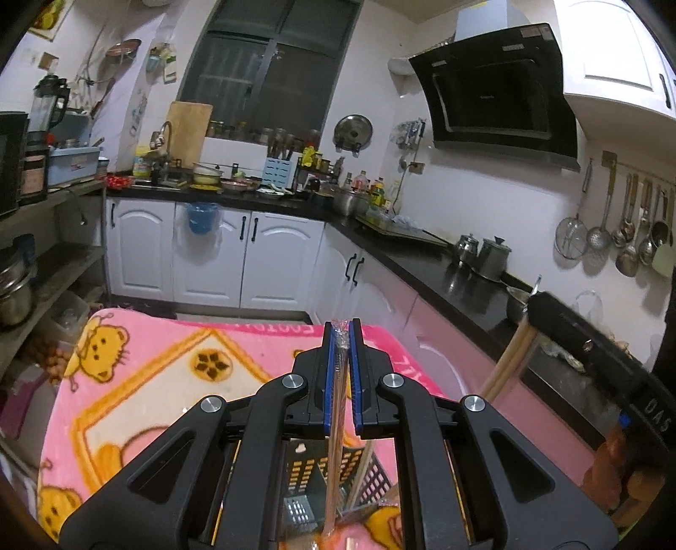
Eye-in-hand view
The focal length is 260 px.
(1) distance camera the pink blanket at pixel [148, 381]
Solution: 34.7 cm
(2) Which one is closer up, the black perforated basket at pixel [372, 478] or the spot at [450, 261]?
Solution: The black perforated basket at pixel [372, 478]
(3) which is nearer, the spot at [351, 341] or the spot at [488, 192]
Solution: The spot at [351, 341]
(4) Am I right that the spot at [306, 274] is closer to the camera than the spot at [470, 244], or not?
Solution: No
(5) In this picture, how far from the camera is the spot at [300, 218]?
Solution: 137.4 cm
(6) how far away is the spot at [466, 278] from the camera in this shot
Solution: 86.8 cm
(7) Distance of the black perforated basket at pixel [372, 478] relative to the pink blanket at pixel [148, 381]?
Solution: 40.2 cm
